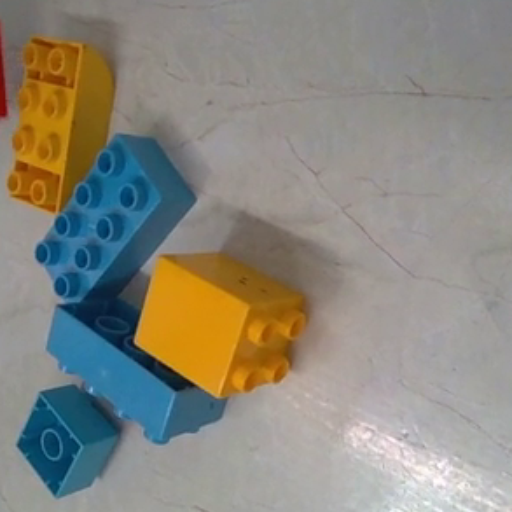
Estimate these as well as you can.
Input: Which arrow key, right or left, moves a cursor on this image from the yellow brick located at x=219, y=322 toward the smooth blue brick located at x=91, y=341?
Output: Left
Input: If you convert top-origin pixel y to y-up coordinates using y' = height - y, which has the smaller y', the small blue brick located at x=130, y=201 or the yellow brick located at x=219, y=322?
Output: The yellow brick
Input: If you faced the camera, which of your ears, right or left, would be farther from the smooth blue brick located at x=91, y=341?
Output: Left
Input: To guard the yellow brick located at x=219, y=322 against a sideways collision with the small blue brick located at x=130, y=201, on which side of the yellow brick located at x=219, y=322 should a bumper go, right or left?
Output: Left
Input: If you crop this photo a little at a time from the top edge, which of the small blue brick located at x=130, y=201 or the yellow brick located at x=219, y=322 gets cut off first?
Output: The small blue brick
